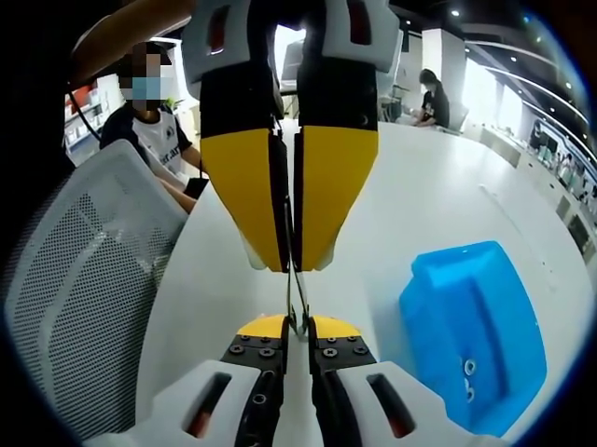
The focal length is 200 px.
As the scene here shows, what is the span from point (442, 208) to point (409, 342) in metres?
0.215

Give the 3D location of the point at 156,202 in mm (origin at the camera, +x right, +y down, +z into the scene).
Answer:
(-188, -33, 206)

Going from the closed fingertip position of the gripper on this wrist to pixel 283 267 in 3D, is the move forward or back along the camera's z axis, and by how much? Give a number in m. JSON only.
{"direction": "back", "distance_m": 0.058}

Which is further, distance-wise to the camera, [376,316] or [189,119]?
[189,119]

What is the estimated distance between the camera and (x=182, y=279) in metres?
0.174

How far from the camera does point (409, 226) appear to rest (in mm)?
217

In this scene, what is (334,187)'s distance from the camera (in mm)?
52

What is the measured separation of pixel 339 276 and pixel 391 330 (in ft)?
0.227

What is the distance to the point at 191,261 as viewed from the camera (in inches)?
7.56

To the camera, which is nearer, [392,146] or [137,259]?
[137,259]

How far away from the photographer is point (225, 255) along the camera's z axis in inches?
7.78

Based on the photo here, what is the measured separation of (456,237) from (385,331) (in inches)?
6.53

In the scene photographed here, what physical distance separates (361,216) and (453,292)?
14.2 cm

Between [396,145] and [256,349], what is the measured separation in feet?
1.707

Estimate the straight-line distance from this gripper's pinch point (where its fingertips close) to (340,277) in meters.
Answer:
0.061

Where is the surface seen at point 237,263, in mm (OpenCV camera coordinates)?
(-64, 35, 190)

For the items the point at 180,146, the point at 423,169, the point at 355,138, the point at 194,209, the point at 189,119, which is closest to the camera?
the point at 355,138

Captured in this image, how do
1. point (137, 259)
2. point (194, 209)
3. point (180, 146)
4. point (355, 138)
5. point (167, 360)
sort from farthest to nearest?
1. point (180, 146)
2. point (194, 209)
3. point (137, 259)
4. point (167, 360)
5. point (355, 138)

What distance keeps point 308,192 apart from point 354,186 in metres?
0.013

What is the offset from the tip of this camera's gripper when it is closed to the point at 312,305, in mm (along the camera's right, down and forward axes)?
(6, 3, 29)

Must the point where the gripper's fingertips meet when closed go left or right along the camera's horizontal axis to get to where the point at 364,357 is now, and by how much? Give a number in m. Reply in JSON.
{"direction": "right", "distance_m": 0.021}

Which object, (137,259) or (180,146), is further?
(180,146)

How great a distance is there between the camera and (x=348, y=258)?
189mm

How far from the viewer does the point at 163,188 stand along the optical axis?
0.217m

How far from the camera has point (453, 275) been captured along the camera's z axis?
139 mm

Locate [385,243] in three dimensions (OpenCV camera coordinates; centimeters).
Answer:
(9.3, 1.7, 20.1)

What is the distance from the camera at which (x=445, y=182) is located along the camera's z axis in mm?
300
